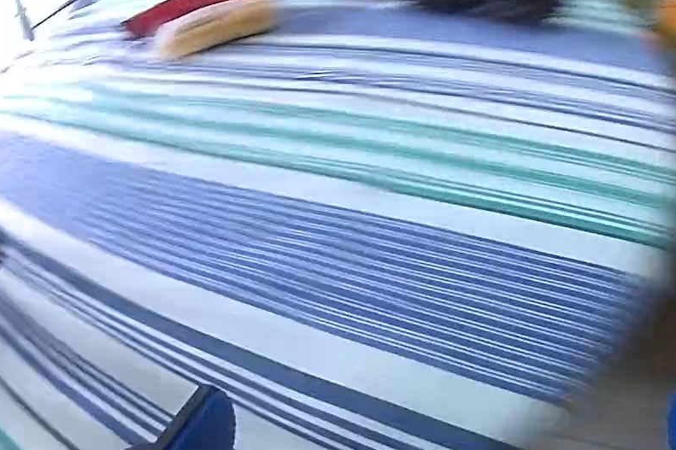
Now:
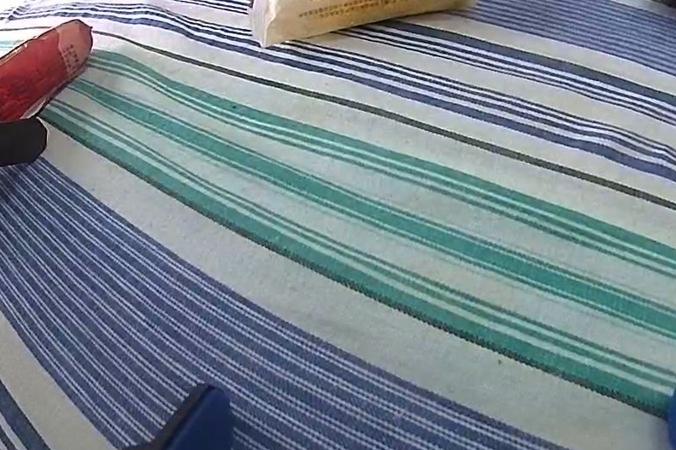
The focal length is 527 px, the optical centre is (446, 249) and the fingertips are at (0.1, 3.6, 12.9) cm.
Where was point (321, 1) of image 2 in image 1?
[186, 33]
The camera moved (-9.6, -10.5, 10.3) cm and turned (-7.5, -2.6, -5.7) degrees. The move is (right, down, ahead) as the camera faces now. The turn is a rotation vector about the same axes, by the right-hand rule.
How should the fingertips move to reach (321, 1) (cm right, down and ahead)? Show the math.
Match in image 1: (186, 33)
Lens distortion: too large to triangulate
Estimated depth ≈ 19.3 cm
Right of the camera ≈ -5.1 cm
Down from the camera ≈ -10.1 cm
Offset = (right, down, depth) - fingertips = (-5.1, -10.1, 19.3) - (0.1, 3.6, 12.9) = (-5.2, -13.7, 6.4) cm
Is that point where the fingertips would close? no
